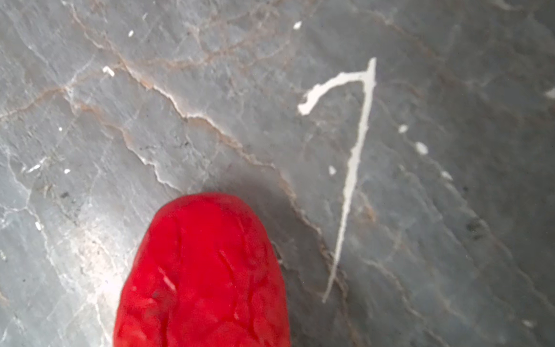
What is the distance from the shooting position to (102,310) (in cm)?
10.0

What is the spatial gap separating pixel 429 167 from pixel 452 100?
0.018m

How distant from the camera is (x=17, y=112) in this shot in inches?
4.04

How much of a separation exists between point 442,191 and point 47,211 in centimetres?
12.8

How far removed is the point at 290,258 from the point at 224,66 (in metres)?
0.061

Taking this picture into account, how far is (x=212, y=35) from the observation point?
0.343ft

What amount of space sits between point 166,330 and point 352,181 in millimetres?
66

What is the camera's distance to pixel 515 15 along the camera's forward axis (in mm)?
106

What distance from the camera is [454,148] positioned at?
0.104 m

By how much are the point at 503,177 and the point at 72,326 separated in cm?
14.0

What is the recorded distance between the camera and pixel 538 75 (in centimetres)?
10.5

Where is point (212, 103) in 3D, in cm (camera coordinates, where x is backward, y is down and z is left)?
(-10.4, -2.1, 2.2)

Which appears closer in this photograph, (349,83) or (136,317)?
(136,317)

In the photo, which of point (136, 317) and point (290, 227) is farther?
point (290, 227)

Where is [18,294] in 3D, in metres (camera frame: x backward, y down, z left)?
(-0.100, 0.042, 0.096)

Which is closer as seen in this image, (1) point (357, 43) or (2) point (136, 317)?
(2) point (136, 317)

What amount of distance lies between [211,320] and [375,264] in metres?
0.056

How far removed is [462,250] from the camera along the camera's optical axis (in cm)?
10.3

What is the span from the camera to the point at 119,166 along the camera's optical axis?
102 mm

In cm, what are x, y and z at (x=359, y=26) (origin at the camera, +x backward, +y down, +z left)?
(-10.5, -4.0, -2.2)

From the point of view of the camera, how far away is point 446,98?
104 mm
